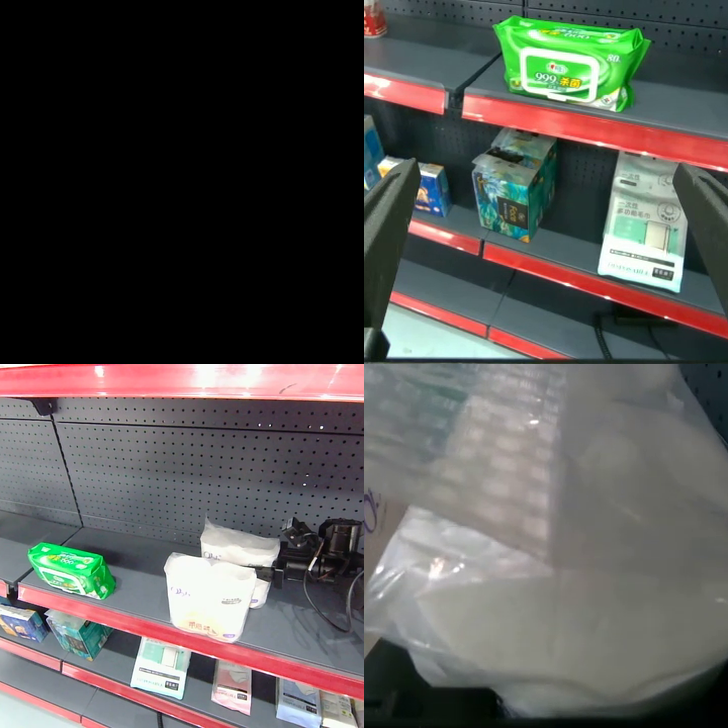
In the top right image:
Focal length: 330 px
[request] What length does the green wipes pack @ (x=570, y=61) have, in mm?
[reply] 189
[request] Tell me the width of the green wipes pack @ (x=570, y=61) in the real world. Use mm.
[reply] 110
